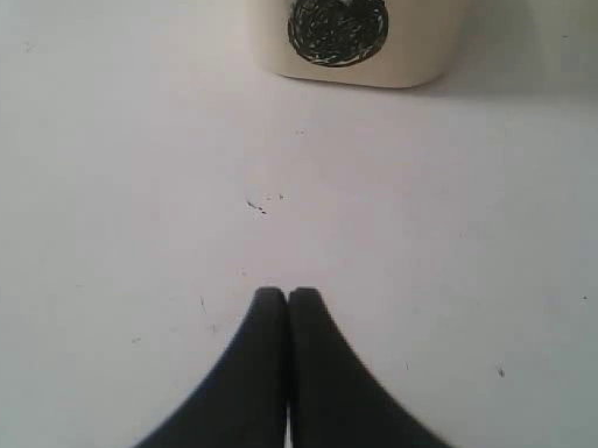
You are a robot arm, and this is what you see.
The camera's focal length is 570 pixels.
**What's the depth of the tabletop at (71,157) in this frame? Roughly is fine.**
358 mm

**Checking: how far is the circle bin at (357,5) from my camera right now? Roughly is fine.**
359 mm

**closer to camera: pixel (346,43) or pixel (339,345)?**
Pixel (339,345)

